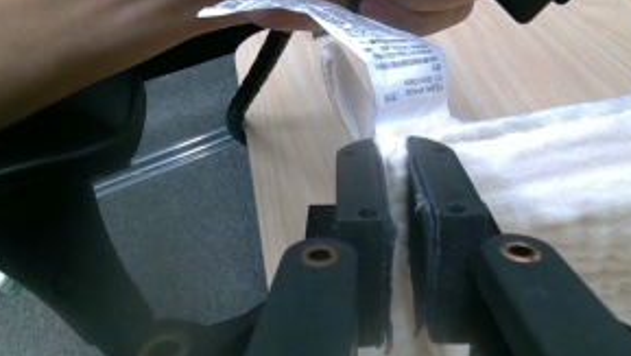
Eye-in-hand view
- Work out how far the cloth @ (627, 184) is from the camera's viewpoint. Don't guess: give "unknown" if it isn't shown.
- approximately 0.107 meters
